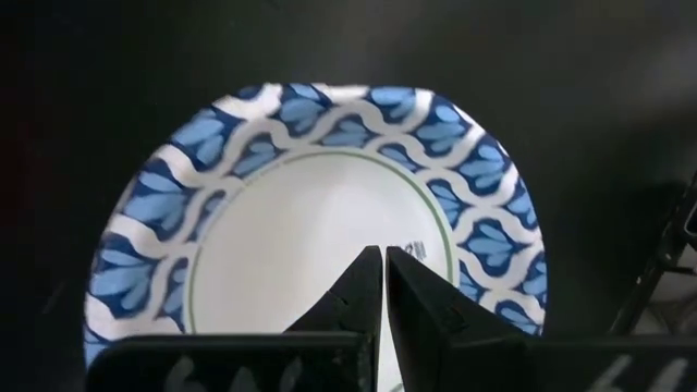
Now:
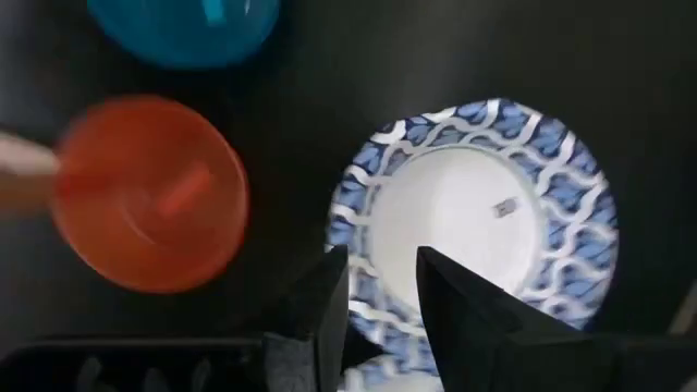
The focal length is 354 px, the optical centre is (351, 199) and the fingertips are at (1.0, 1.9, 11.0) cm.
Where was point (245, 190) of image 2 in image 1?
out of view
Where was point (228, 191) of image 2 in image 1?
out of view
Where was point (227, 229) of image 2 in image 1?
out of view
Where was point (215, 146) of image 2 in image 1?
out of view
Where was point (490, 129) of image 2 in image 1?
[411, 135]
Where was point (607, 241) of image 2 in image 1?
[535, 321]
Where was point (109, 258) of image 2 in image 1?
out of view
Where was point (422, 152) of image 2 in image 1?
[303, 152]
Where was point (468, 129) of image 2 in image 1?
[381, 128]
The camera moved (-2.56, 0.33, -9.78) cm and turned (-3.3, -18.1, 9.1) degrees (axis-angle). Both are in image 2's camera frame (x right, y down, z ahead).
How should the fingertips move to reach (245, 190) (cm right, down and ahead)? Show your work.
Match in image 1: out of view, so can't triangulate
Depth by eye ≈ 25.5 cm
Right of the camera = (x - centre x) × depth / focal length = (245 - 351) × 25.5 / 354 = -7.6 cm
Down from the camera = (y - centre y) × depth / focal length = (190 - 199) × 25.5 / 354 = -0.6 cm
From the fingertips = (right, down, depth) - fingertips = (-7.6, -0.6, 25.5) - (1.0, 1.9, 11.0) = (-8.6, -2.5, 14.5) cm
Between the fingers? no
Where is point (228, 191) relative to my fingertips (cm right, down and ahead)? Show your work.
Match in image 1: out of view, so can't triangulate
Depth by eye ≈ 27.1 cm
Right of the camera = (x - centre x) × depth / focal length = (228 - 351) × 27.1 / 354 = -9.4 cm
Down from the camera = (y - centre y) × depth / focal length = (191 - 199) × 27.1 / 354 = -0.6 cm
From the fingertips = (right, down, depth) - fingertips = (-9.4, -0.6, 27.1) - (1.0, 1.9, 11.0) = (-10.4, -2.5, 16.1) cm
Between the fingers? no
